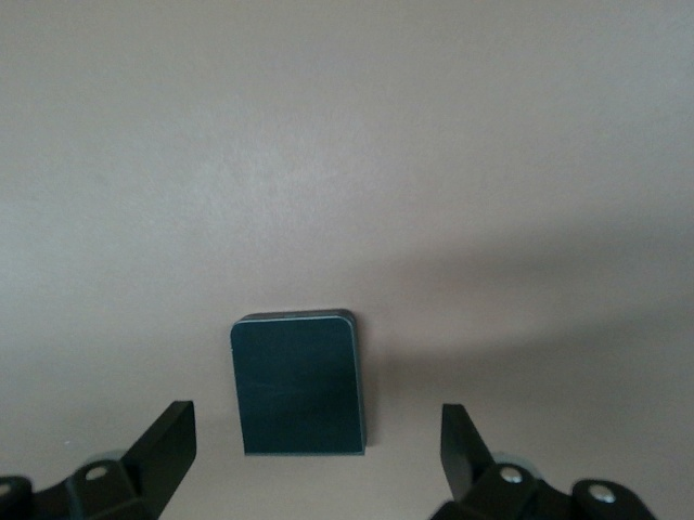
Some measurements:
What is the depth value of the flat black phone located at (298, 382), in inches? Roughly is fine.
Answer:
approx. 9 inches
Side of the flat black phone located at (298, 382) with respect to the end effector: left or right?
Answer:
left
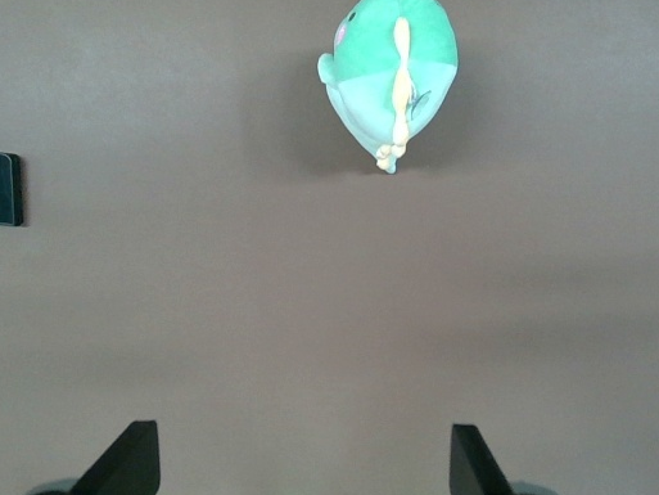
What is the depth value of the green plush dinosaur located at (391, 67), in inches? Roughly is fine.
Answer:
approx. 15 inches
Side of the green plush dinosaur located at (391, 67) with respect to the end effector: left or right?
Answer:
right
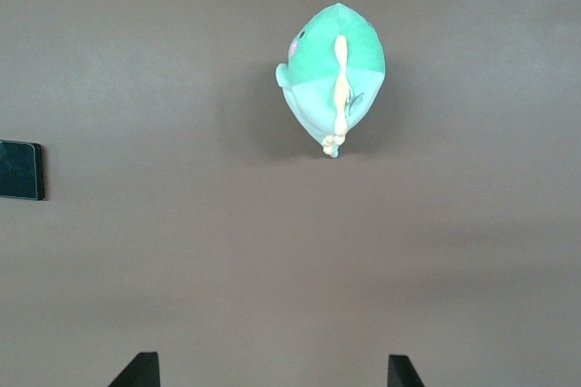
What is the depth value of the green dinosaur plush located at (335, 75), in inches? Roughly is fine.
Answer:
approx. 15 inches
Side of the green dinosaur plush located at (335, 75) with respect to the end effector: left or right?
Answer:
right
